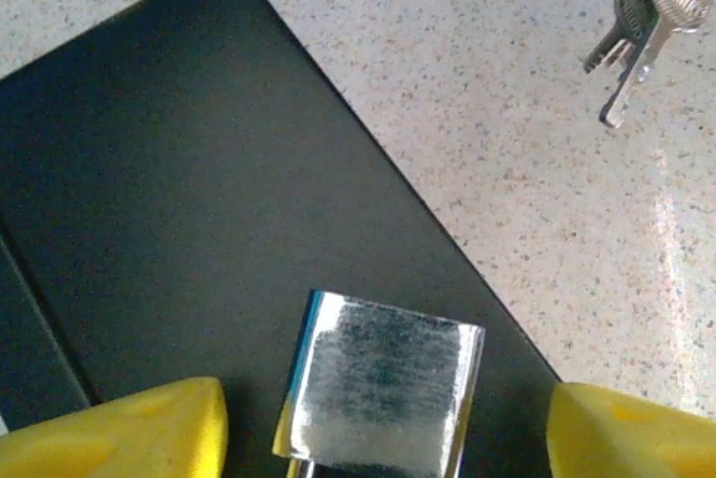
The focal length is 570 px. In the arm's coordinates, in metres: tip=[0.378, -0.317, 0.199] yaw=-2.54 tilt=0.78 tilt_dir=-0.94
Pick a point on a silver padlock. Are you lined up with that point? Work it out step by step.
Silver padlock: pixel (378, 389)
Where the gripper would land if lowered vertically: (385, 414)
Error right in the image ≈ 0.000 m
Error up in the image ≈ 0.004 m
Image right, in the arm's axes = (cos(yaw), sin(yaw)) = (cos(-2.54), sin(-2.54)) = (-0.824, -0.566)
Image up, in the arm's axes = (-sin(yaw), cos(yaw)) = (0.566, -0.824)
Move = error right * image right + error up * image up = 0.000 * (-0.824, -0.566) + 0.004 * (0.566, -0.824) = (0.002, -0.003) m
New position = tip + move = (0.378, -0.317) + (0.002, -0.003) = (0.380, -0.320) m
Length of the move = sqrt(0.002^2 + (-0.003)^2) = 0.004 m
Lined up (within 0.02 m)? 0.004 < 0.02, so yes
